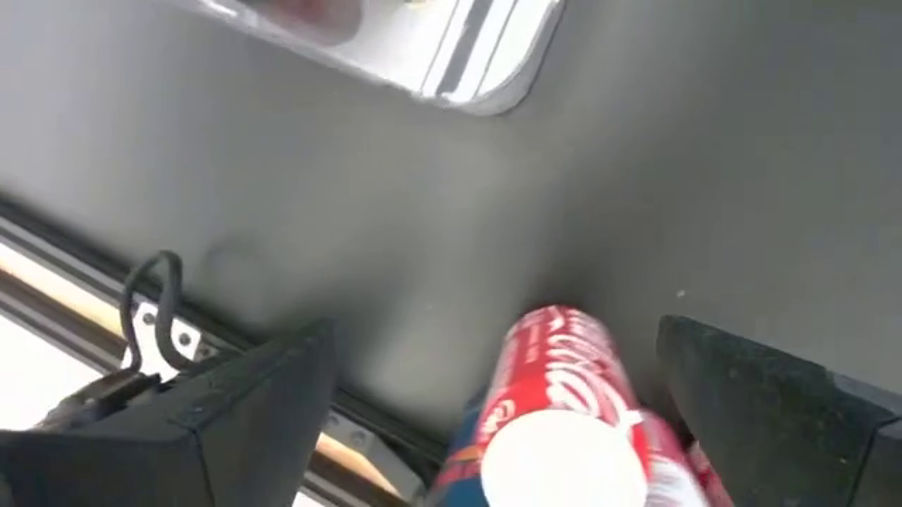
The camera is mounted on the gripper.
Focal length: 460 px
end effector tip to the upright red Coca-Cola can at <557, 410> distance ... 2.2 in
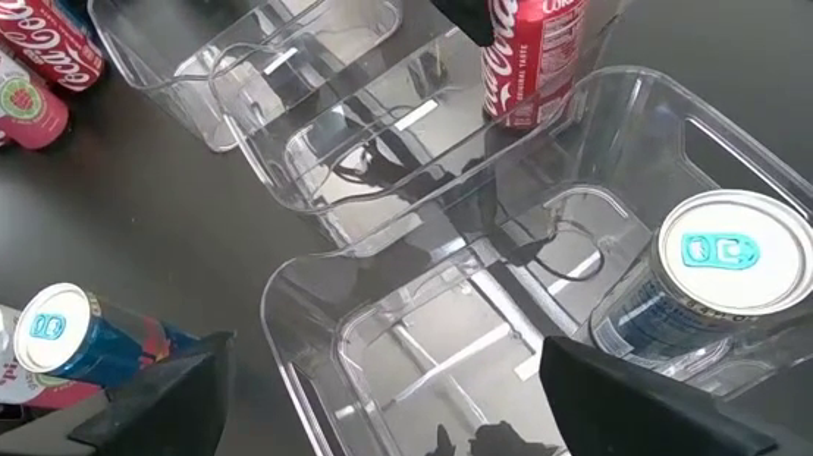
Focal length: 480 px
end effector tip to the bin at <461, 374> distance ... 9.2 in
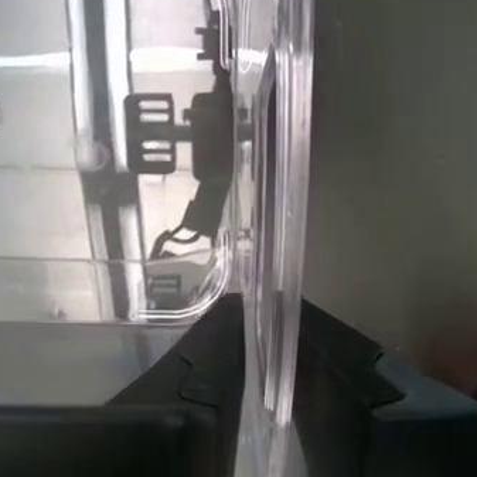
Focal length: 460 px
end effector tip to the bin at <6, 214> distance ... 5.0 in
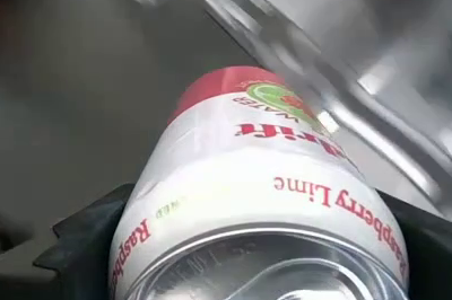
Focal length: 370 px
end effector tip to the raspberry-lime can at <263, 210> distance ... 1.8 in
